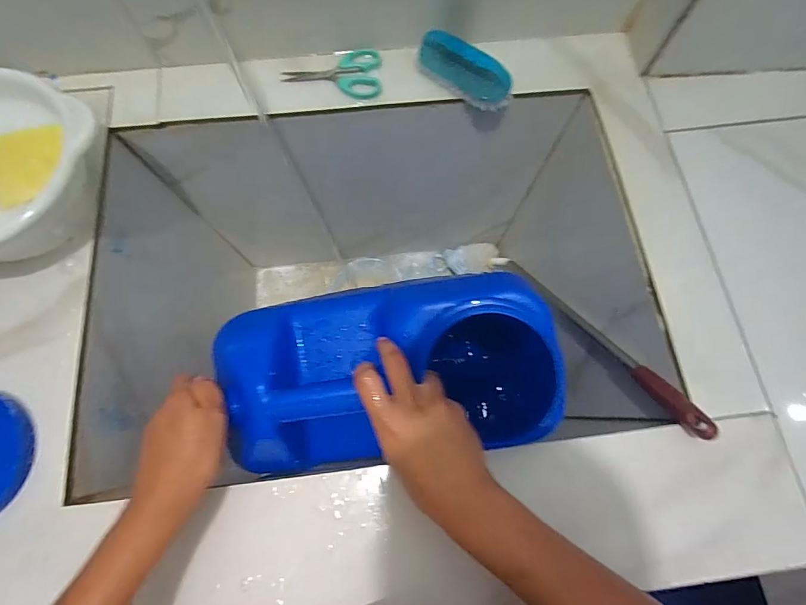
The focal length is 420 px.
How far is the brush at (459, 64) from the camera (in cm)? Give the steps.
Opposite edges: (420, 43), (510, 98)
Physical span across the view: about 12.6 cm
Span in pixels = sqrt((510 - 420)^2 + (98 - 43)^2) = 105 px
Distance from the camera = focal length * physical span / span in pixels = 420 * 12.6 / 105 = 50.4 cm
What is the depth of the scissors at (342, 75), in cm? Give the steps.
Opposite edges: (281, 80), (380, 80)
Physical span across the view: about 12.1 cm
Span in pixels = 380 - 281 = 99 px
Distance from the camera = focal length * physical span / span in pixels = 420 * 12.1 / 99 = 51.3 cm
